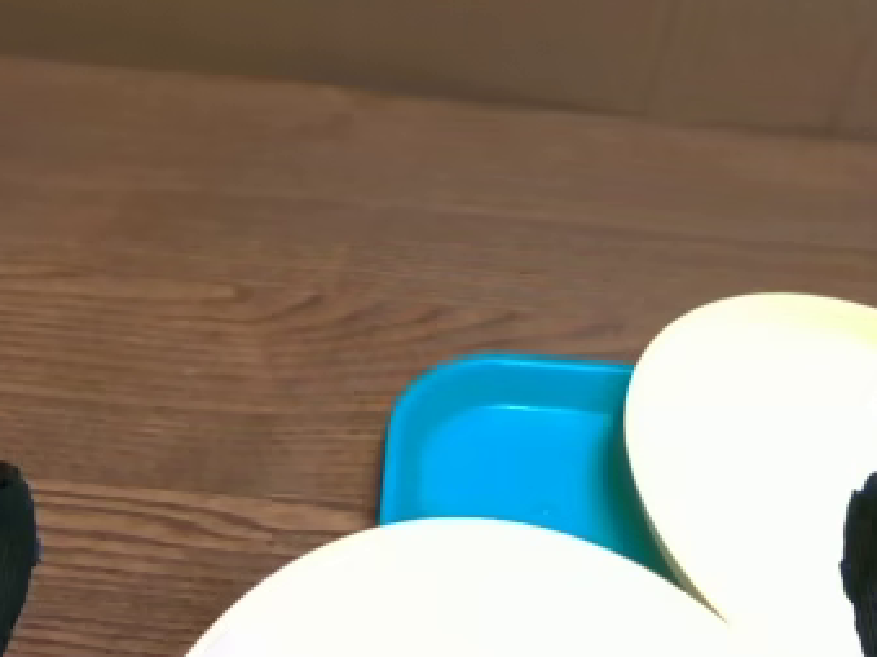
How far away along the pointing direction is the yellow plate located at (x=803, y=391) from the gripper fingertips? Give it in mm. About 207 mm along the axis.
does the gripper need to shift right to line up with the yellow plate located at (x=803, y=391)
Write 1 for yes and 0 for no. 1
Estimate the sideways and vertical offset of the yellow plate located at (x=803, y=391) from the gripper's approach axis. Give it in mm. The gripper should go 150 mm right and 146 mm down.
